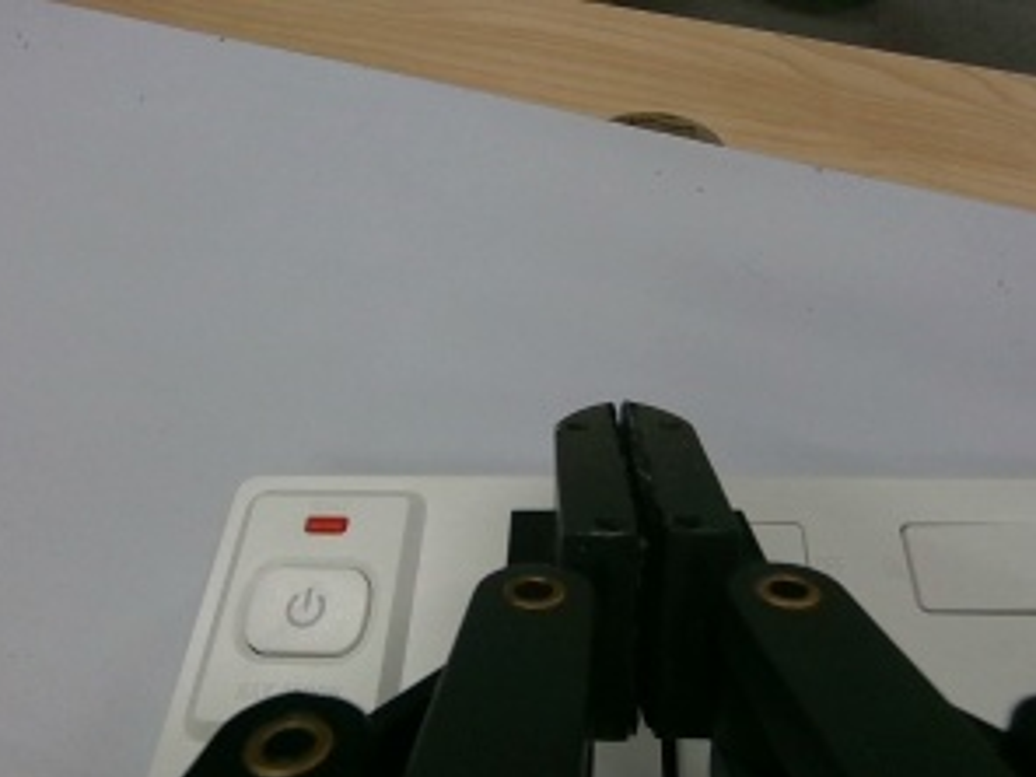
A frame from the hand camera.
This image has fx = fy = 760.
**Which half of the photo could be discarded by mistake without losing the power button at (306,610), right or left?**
right

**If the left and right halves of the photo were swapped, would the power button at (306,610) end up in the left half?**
no

